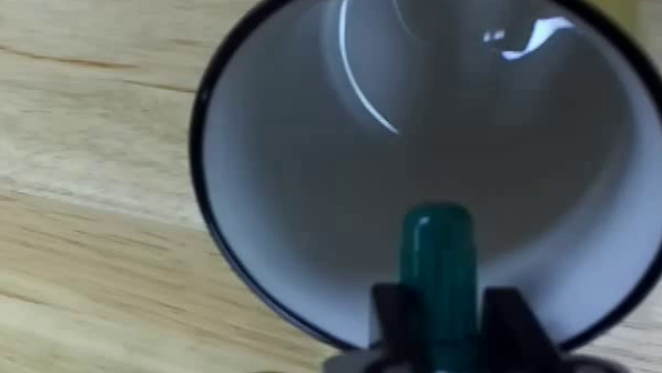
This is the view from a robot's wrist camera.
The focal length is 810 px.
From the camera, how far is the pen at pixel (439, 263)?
16.1 cm
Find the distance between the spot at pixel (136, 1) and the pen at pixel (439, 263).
14.8 cm
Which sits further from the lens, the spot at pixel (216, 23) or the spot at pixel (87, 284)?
the spot at pixel (87, 284)
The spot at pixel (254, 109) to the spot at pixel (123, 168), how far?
11.8 cm
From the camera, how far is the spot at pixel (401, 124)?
22.7 cm
